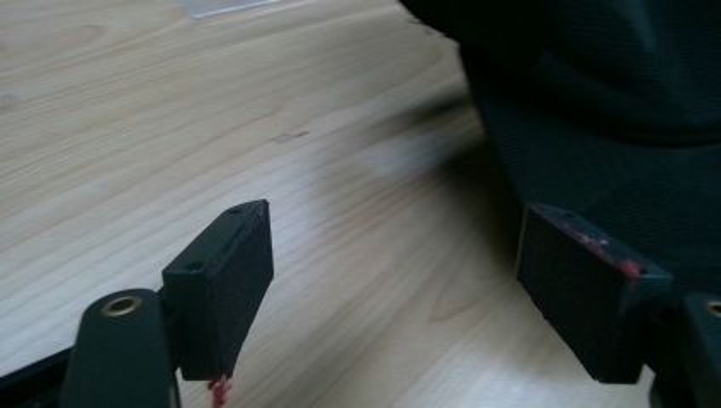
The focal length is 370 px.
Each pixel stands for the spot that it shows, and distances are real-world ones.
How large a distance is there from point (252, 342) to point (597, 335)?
4.24 inches

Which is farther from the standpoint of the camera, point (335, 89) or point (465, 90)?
point (465, 90)

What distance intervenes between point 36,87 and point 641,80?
248 mm

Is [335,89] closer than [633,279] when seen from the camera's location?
No

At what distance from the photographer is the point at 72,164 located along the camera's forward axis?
0.151m

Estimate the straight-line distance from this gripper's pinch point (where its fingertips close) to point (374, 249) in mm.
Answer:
53

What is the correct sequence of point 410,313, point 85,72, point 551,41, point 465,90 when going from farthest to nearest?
point 465,90
point 85,72
point 410,313
point 551,41

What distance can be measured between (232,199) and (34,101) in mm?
99

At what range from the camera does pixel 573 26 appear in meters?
0.123

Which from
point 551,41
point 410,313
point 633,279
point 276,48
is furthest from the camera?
point 276,48

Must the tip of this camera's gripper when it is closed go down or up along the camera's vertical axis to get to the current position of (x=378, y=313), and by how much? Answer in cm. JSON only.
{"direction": "down", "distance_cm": 3.7}

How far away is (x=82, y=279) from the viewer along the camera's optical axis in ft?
0.426

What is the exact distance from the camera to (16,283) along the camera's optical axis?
0.124 m

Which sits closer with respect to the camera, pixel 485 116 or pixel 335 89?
pixel 485 116

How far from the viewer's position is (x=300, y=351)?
0.441 feet

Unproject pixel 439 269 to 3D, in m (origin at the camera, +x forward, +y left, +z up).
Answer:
(0.167, -0.036, -0.029)

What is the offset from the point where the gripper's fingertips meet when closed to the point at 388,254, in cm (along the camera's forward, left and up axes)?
(5.2, -0.3, -1.5)

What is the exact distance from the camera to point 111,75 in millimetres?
180

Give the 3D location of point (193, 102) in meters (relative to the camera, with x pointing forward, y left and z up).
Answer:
(0.183, 0.084, 0.051)

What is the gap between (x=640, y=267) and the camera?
0.063 meters

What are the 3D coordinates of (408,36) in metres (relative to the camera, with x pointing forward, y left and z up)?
(0.266, -0.035, 0.121)

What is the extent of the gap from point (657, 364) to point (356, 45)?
0.231 meters

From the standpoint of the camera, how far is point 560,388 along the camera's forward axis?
0.151 metres

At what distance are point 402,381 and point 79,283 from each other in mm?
121

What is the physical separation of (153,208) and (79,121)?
57 mm

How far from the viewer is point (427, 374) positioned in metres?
0.141

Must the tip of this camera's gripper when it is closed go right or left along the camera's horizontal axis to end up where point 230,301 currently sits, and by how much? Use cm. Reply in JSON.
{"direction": "left", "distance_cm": 3.4}
